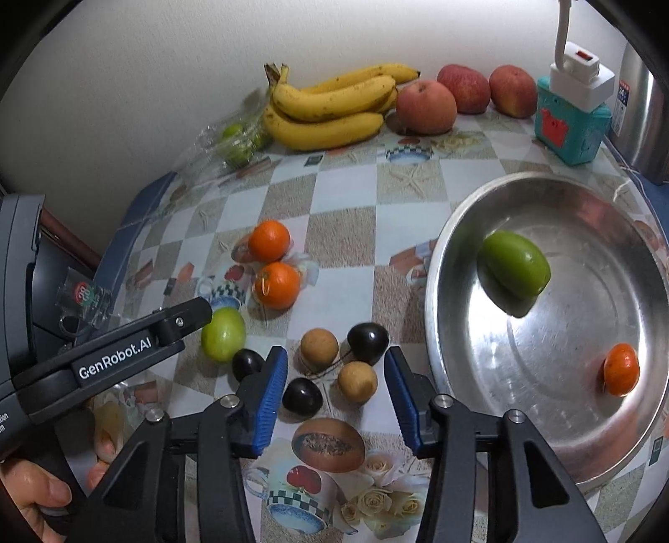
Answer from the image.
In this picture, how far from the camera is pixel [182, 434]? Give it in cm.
6.1 cm

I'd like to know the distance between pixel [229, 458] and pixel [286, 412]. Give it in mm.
133 mm

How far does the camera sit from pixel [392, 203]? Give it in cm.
22.0 cm

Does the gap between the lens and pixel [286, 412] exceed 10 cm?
Yes

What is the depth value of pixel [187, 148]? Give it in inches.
15.2 in

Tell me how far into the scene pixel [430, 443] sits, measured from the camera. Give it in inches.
2.5 in

